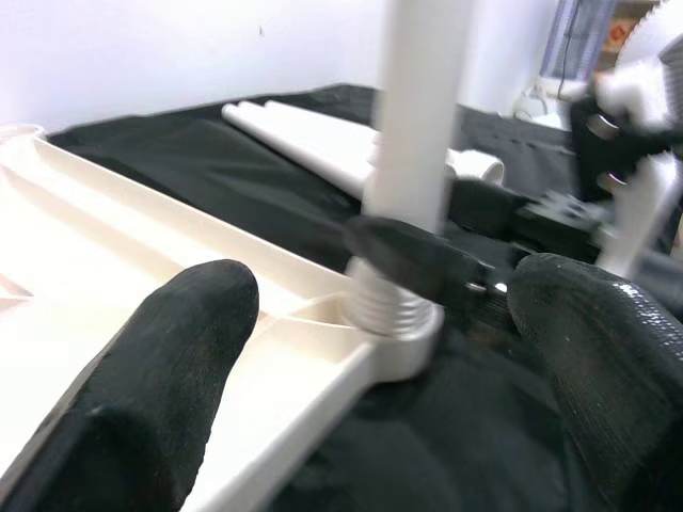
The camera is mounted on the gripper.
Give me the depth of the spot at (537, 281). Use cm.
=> around 9.0cm
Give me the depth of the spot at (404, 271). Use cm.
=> around 16.6cm
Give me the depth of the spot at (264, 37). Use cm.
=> around 69.0cm
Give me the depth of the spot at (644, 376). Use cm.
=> around 6.0cm
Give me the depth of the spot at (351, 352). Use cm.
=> around 20.4cm
